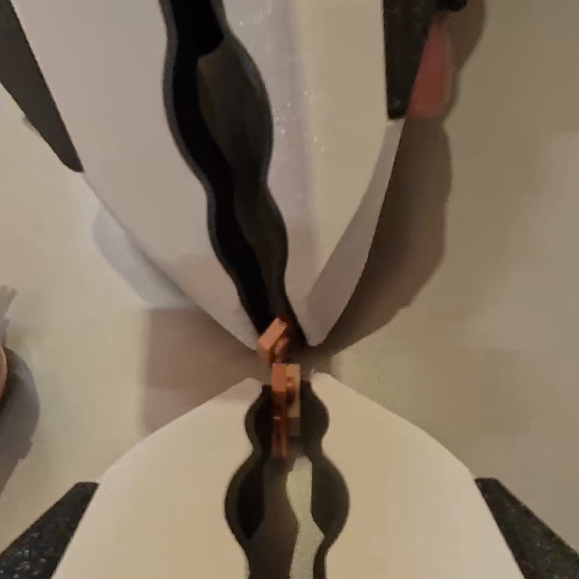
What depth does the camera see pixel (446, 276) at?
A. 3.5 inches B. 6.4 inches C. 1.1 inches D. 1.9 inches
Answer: B. 6.4 inches
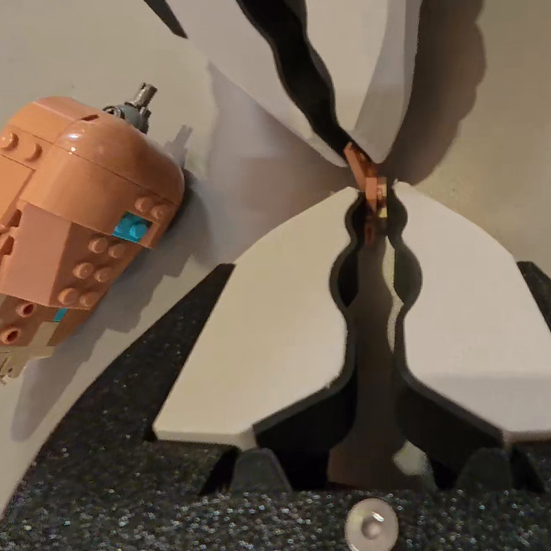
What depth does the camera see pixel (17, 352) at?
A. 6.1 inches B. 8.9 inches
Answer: A. 6.1 inches
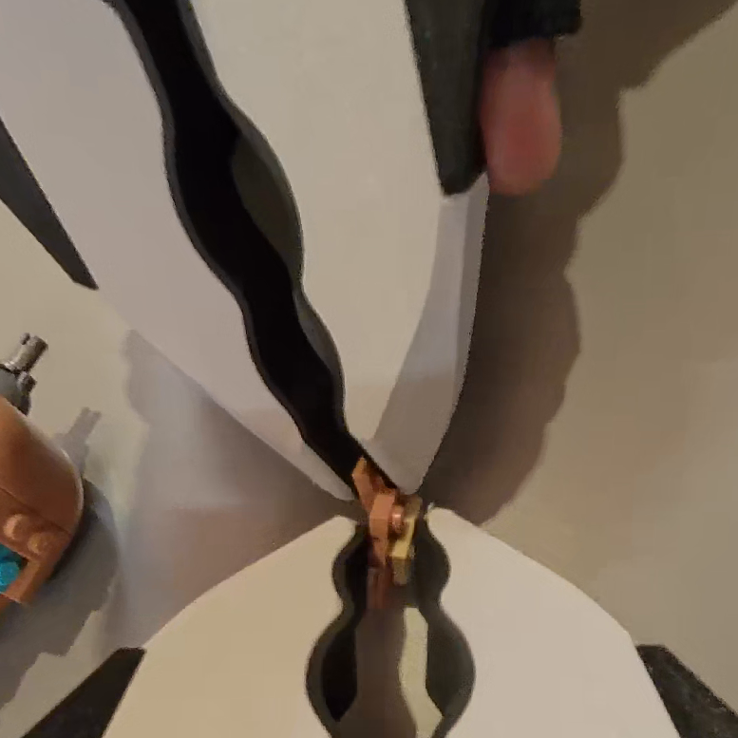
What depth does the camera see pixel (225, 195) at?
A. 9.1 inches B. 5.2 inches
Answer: B. 5.2 inches
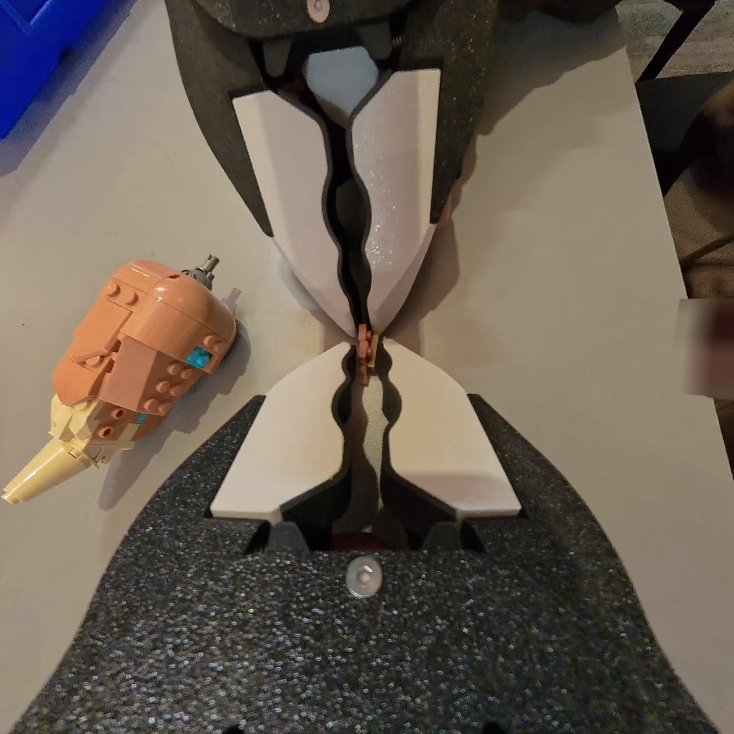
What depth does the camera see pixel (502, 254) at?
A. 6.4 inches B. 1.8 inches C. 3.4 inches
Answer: A. 6.4 inches
